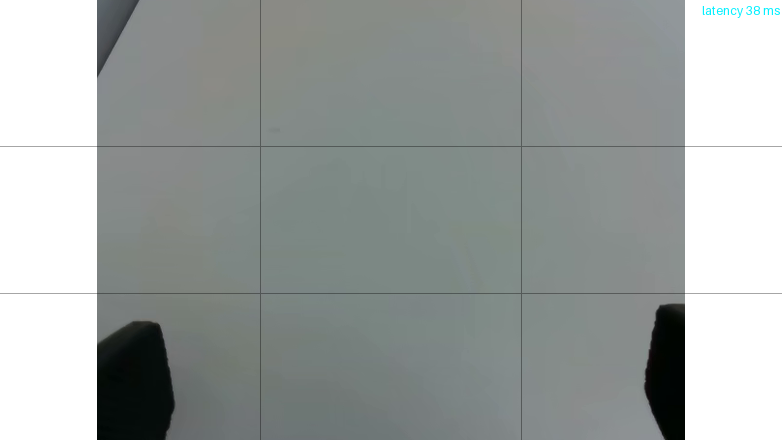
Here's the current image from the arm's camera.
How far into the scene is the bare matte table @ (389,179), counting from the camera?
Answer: About 0.44 m from the camera.
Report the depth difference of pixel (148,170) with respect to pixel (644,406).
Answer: 0.07 m behind.
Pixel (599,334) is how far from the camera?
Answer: The depth is 0.39 m.
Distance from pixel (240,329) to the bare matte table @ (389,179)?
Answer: About 0.15 m.
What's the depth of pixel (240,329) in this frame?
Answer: The depth is 0.37 m.
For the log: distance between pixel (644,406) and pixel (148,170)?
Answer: Straight line: 0.37 m.
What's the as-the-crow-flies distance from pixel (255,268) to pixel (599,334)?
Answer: approx 0.23 m
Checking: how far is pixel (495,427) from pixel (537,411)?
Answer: Around 0.03 m, point to point.
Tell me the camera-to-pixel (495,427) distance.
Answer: 0.35 m.
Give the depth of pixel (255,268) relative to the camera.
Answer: Approximately 0.40 m.
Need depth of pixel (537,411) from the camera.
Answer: That's 0.36 m.
